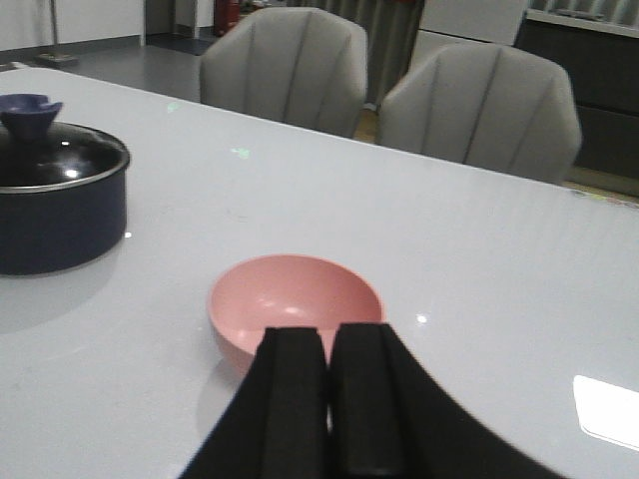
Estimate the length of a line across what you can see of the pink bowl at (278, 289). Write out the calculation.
Actual size: about 13.4 cm
Edges: (208, 306), (380, 304)
Apparent size = sqrt((380 - 208)^2 + (306 - 304)^2) = 172 px
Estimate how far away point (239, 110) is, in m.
1.457
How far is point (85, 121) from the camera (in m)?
0.820
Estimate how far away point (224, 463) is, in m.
0.065
